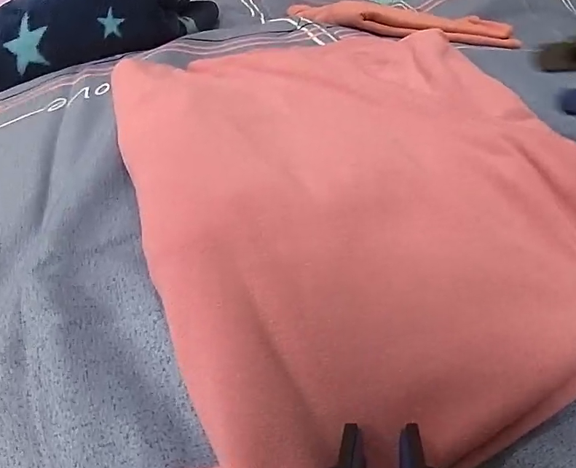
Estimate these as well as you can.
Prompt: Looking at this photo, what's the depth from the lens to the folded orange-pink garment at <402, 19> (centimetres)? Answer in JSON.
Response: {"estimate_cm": 38.7}

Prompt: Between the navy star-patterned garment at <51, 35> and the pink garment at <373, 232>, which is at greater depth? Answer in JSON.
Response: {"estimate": "navy star-patterned garment"}

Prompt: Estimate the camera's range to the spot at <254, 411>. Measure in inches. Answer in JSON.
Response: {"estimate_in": 4.3}

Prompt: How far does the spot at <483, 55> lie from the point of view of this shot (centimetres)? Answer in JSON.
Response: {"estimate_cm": 36.2}

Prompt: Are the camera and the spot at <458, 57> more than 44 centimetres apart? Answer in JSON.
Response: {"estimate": false}

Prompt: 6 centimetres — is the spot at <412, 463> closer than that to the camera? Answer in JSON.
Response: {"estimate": false}

